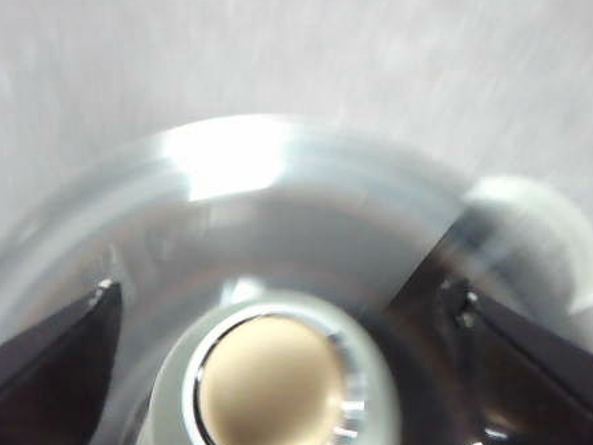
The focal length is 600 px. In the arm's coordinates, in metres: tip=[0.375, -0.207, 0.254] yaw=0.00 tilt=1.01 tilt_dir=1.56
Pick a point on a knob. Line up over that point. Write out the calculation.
Knob: pixel (273, 391)
Where the gripper would land: (280, 367)
Error right in the image ≈ -0.002 m
Error up in the image ≈ -0.006 m
Image right, in the arm's axes = (cos(yaw), sin(yaw)) = (cos(0.00), sin(0.00)) = (1.000, 0.000)
Image up, in the arm's axes = (-sin(yaw), cos(yaw)) = (0.000, 1.000)
Move = error right × image right + error up × image up = -0.002 × (1.000, 0.000) + (-0.006) × (0.000, 1.000) = (-0.002, -0.006) m
New position = tip + move = (0.375, -0.207) + (-0.002, -0.006) = (0.373, -0.213) m
Distance to move = √((-0.002)² + (-0.006)²) = 0.006 m
Lined up before moving (within 0.02 m)? 0.006 < 0.02, so yes
